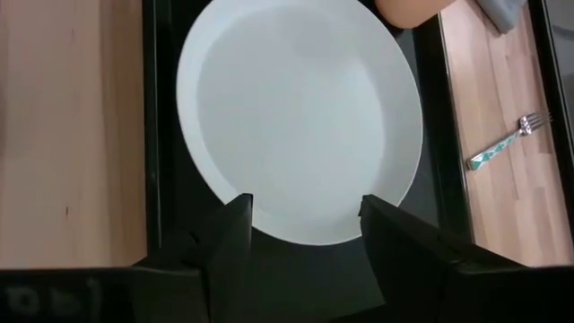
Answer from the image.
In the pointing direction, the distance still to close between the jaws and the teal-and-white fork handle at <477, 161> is 272 millimeters.
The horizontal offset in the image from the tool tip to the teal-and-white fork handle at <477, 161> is 249 millimeters to the right.
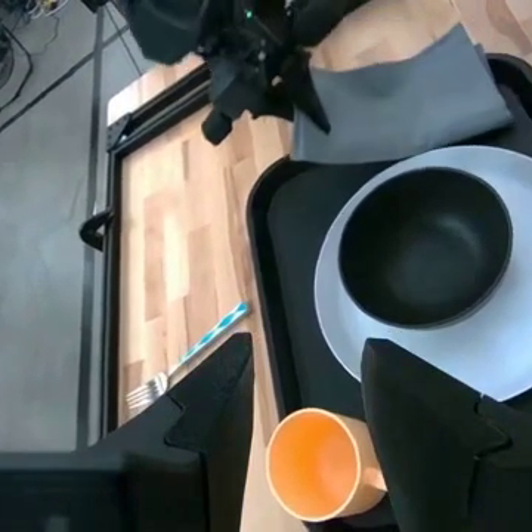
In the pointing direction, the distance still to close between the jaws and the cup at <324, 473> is 255 millimeters.
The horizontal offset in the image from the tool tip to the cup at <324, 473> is 45 millimeters to the right.
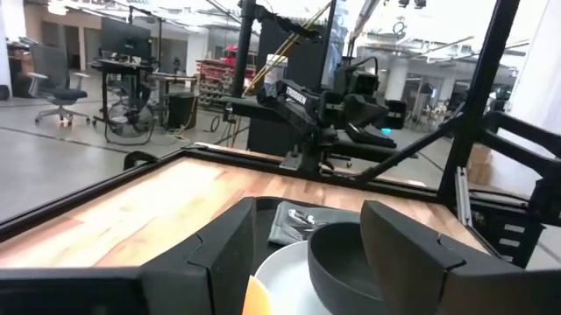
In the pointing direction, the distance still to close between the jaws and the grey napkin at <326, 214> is 345 millimeters.
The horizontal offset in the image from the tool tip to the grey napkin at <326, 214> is 66 millimeters to the right.
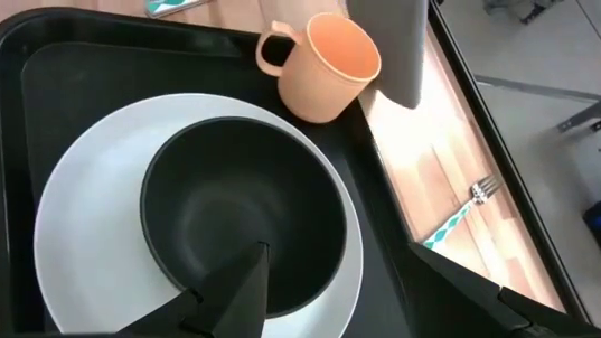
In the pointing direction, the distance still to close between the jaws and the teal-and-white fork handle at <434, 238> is 297 millimeters.
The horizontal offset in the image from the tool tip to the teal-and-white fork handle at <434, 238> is 139 millimeters to the right.
